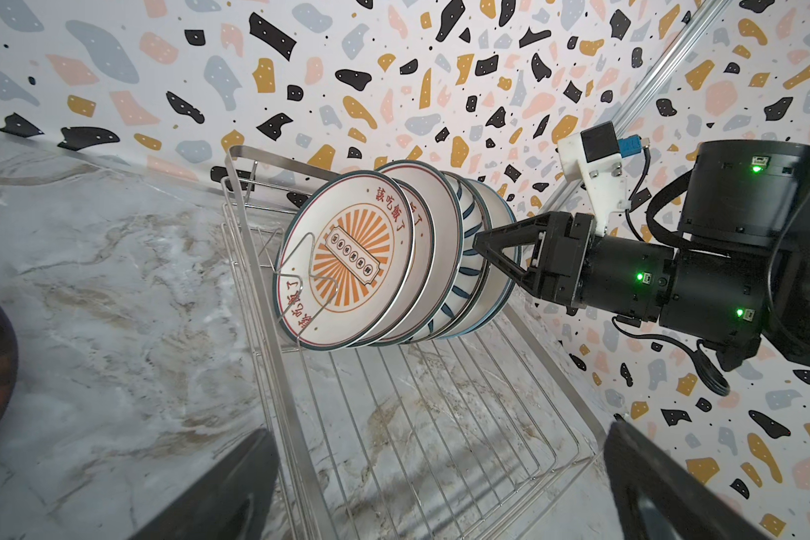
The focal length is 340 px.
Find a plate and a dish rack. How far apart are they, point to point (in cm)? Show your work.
Plate: at (344, 260), depth ~ 35.2 cm
Dish rack: at (437, 438), depth ~ 37.3 cm
Offset in the image plane ~ 21.0 cm
Depth offset = 37.3 - 35.2 = 2.1 cm
Straight-line distance = sqrt(offset in the image plane**2 + depth offset**2) = sqrt(21.0**2 + 2.1**2) = 21.1 cm
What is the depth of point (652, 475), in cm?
7.4
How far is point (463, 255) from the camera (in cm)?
34.3
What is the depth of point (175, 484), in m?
0.225
